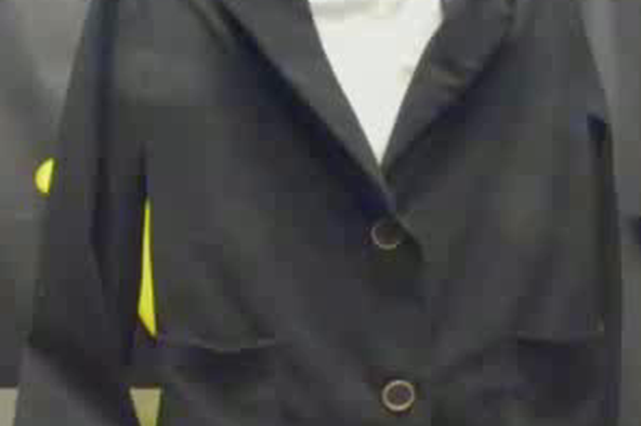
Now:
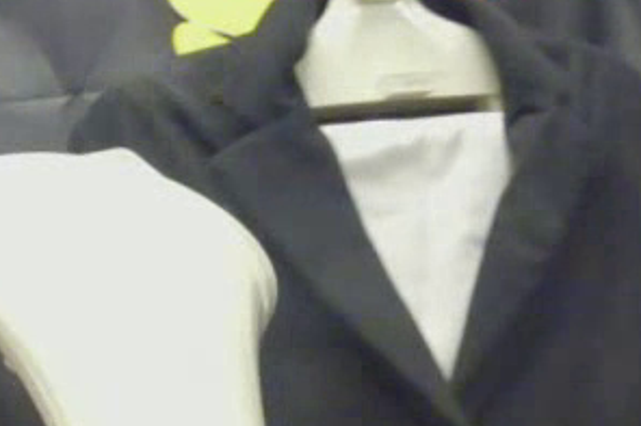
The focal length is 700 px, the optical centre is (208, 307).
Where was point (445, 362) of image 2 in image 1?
[376, 147]
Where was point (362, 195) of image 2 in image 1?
[323, 25]
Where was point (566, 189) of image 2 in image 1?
[483, 43]
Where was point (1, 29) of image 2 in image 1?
out of view
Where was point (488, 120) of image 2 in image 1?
out of view
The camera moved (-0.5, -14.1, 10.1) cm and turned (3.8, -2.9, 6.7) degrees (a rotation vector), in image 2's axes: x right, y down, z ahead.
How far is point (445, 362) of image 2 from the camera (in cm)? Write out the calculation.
Match in image 1: (376, 147)
Lens distortion: too large to triangulate
Depth by eye ≈ 36.4 cm
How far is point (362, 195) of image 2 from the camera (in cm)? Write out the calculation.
Match in image 1: (323, 25)
Lens distortion: too large to triangulate
Depth by eye ≈ 38.0 cm
